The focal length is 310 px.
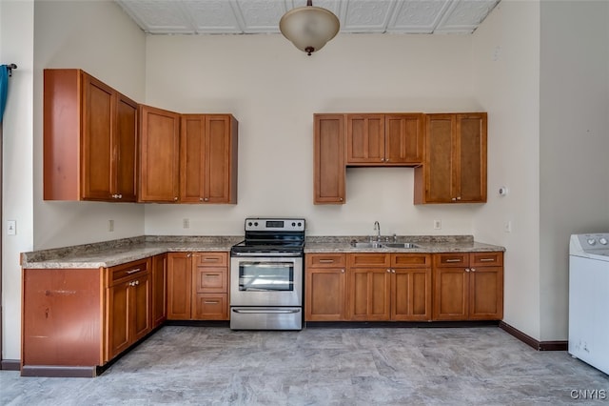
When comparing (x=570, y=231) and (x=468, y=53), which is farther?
(x=468, y=53)

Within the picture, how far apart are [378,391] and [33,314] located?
277cm

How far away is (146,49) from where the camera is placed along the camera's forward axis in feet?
13.8

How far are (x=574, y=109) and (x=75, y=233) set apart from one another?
4.85 meters

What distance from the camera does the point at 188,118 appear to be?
12.5 feet

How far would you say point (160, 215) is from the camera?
4203mm

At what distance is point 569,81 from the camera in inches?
118

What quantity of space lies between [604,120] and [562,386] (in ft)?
7.93

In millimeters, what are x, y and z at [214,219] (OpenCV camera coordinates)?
(-1202, 223, 4211)

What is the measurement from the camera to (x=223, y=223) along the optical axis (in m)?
4.21

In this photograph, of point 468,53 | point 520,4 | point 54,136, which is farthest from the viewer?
point 468,53

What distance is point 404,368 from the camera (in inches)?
106

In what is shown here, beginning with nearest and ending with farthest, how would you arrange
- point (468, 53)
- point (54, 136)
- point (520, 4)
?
point (54, 136) → point (520, 4) → point (468, 53)

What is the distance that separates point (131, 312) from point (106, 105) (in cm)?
193

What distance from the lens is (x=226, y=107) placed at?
423cm

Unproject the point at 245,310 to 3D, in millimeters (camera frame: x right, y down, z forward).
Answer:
(-648, 1186, 3490)

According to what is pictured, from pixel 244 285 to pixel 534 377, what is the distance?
2.75 metres

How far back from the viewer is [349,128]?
3.80 m

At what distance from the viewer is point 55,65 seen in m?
2.74

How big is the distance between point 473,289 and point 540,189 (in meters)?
1.28

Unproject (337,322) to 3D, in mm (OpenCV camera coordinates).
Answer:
(375, 1362, 3594)

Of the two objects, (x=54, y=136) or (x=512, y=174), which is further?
(x=512, y=174)
